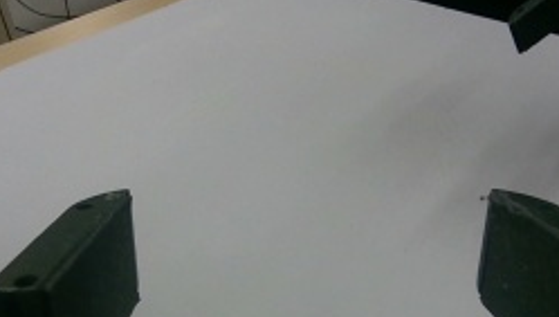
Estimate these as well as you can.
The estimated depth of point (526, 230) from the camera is 8.6 cm.
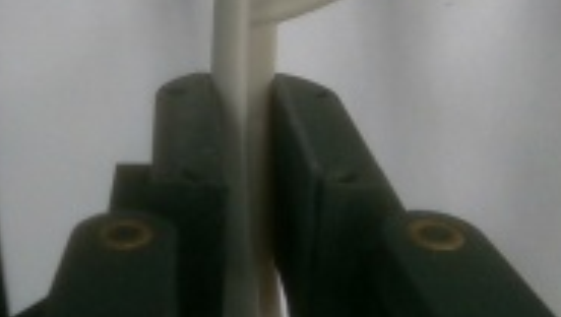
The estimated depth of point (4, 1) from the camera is 16.9 cm.
